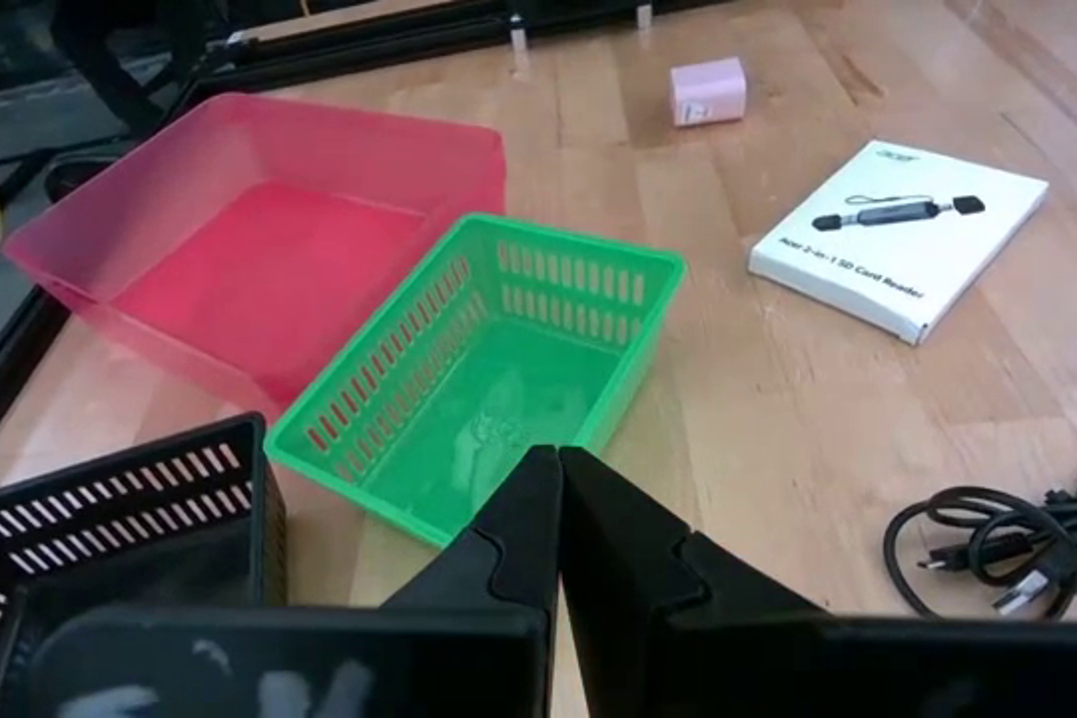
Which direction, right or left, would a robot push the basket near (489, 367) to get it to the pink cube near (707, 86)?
right
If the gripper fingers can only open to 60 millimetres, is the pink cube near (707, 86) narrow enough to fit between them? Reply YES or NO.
YES
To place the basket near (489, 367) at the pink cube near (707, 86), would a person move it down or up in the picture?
up
